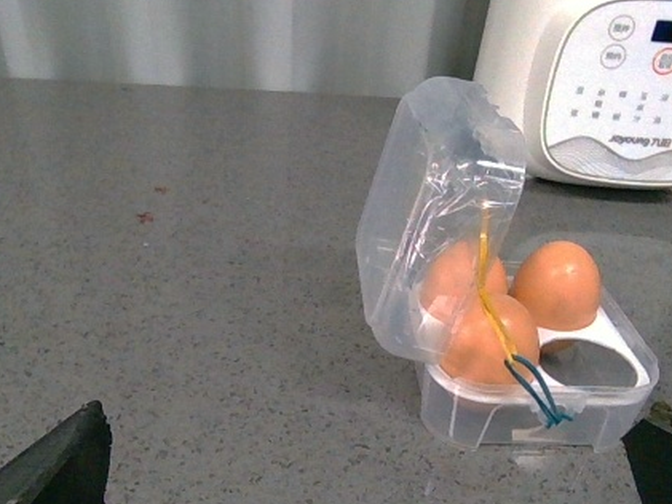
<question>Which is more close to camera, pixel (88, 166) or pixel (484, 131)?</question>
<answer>Pixel (484, 131).</answer>
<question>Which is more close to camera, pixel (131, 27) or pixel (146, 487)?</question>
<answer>Pixel (146, 487).</answer>
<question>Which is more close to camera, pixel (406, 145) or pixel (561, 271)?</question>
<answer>Pixel (406, 145).</answer>
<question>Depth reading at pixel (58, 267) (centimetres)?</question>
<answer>Roughly 37.5 centimetres.</answer>
